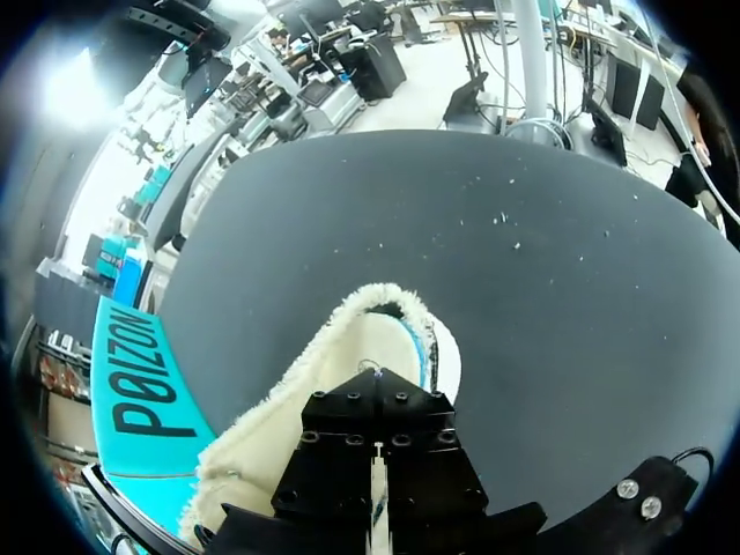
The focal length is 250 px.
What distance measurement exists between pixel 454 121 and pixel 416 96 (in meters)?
1.082

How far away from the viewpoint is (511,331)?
130 mm

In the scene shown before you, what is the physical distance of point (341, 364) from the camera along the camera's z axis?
120 millimetres

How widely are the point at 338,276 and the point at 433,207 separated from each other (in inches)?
3.67

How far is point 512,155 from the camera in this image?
168mm

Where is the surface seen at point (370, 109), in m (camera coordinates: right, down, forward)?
(-0.055, -1.425, 1.611)

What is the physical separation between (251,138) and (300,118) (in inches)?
40.80

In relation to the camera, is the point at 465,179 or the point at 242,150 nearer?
the point at 465,179

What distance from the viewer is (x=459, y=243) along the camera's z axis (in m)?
0.162

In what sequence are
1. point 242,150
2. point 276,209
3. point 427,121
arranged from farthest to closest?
point 427,121 → point 242,150 → point 276,209

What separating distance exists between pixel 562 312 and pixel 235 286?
1.028ft

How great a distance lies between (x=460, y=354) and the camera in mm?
138

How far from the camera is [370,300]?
12.2 centimetres

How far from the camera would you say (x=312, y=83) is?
50.49 inches

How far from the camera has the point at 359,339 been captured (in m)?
0.119

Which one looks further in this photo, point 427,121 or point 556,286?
point 427,121

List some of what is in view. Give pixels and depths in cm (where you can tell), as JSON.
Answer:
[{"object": "fleecy shoe", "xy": [347, 347], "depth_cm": 12.1}, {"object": "shoebox", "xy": [138, 383]}]

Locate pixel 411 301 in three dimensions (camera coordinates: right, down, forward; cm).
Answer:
(1.6, 0.8, 11.2)
